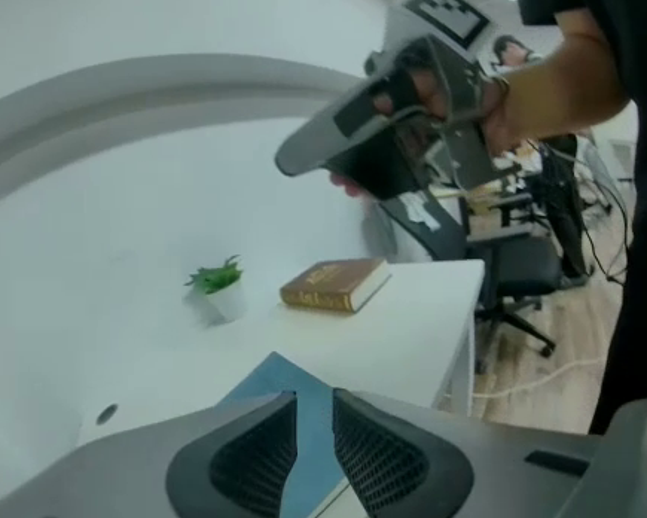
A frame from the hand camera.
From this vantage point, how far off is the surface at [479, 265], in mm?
Roughly 413 millimetres
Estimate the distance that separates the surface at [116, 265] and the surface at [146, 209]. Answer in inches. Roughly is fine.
Roughly 7 inches
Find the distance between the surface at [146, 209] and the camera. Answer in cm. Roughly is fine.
Roughly 48 centimetres
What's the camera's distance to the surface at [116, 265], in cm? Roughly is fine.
Roughly 42 centimetres
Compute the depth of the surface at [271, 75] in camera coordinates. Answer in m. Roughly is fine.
Roughly 0.70 metres
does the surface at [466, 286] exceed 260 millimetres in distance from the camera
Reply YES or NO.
YES
